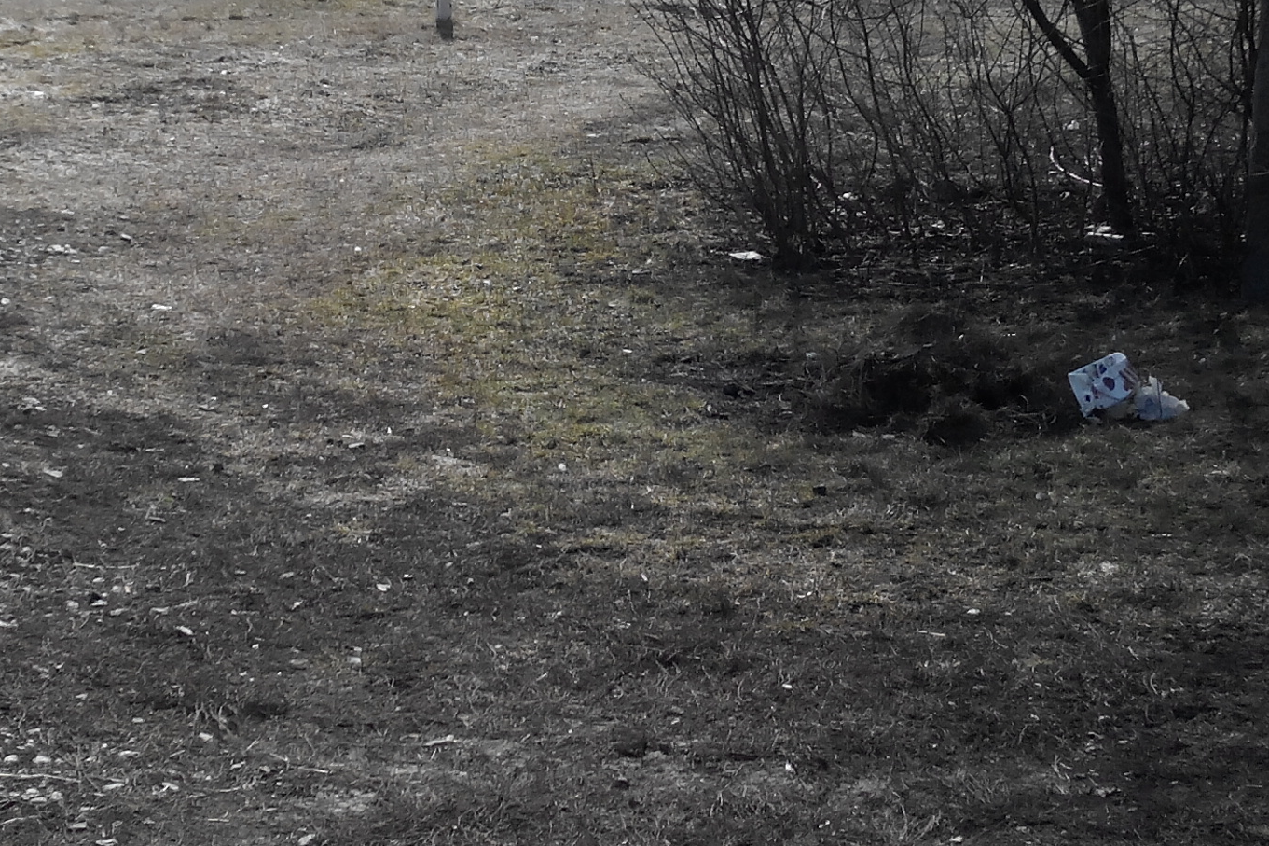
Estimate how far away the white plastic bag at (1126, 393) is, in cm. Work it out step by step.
Opposite edges: (1075, 397), (1187, 403)
Physical size ≈ 35.5 cm
Size in the image = sqrt((1187 - 1075)^2 + (403 - 397)^2) = 112 px
Focal length ≈ 2060 px
Depth = focal length * physical size / size in the image = 2060 * 35.5 / 112 = 652.9 cm
